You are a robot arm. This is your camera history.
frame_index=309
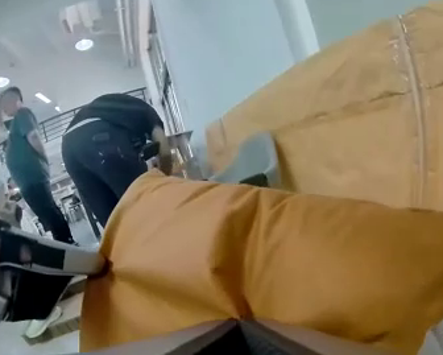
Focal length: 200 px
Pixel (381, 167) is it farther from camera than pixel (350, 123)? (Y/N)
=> N
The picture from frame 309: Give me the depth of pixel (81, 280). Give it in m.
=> 1.238m
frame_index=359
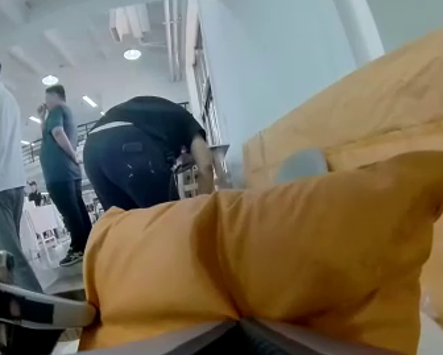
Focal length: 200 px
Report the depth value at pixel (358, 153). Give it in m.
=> 0.578m
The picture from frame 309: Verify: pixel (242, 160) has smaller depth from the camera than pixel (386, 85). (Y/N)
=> N
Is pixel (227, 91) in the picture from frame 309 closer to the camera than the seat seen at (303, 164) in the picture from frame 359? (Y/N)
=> N
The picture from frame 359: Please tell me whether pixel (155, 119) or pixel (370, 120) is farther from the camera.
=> pixel (155, 119)
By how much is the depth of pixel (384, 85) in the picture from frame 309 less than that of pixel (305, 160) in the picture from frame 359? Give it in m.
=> 0.334m
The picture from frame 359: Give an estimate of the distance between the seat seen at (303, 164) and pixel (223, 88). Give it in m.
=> 1.913m
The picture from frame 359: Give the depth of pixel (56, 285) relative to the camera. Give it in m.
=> 1.185m
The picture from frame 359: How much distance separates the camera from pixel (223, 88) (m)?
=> 2.372m
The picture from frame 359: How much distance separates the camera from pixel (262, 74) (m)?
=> 1.326m
